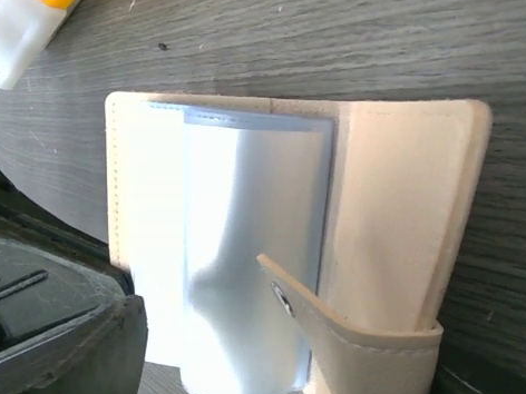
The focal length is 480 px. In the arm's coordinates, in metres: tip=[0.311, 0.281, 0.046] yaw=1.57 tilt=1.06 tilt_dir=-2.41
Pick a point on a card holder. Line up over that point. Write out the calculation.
Card holder: pixel (409, 150)
Spot straight below the gripper: (255, 312)
Offset right in the picture ≈ 0.053 m
Offset up in the picture ≈ 0.047 m
Picture right, in the arm's axes = (cos(yaw), sin(yaw)) = (cos(1.57), sin(1.57)) = (0.001, 1.000)
Picture up, in the arm's axes = (-sin(yaw), cos(yaw)) = (-1.000, 0.001)
Move = offset right · picture right + offset up · picture up = 0.053 · (0.001, 1.000) + 0.047 · (-1.000, 0.001) = (-0.047, 0.053) m
Target = tip + move = (0.311, 0.281) + (-0.047, 0.053) = (0.264, 0.334) m
Length of the move = √((-0.047)² + 0.053²) = 0.071 m
Lined up already (within 0.02 m)? 0.071 ≥ 0.02, so no
